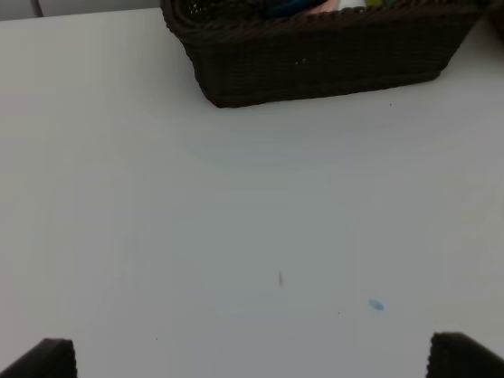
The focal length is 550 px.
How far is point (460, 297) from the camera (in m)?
0.403
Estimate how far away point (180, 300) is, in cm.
40.6
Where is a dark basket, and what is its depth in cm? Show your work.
Pixel: (251, 59)
Edges: (186, 53), (453, 53)
Apparent span = 453 - 186 = 267 px
True span ~ 24.4 cm
Depth = focal length * true span / apparent span = 550 * 24.4 / 267 = 50.3 cm
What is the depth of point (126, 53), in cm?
58.0
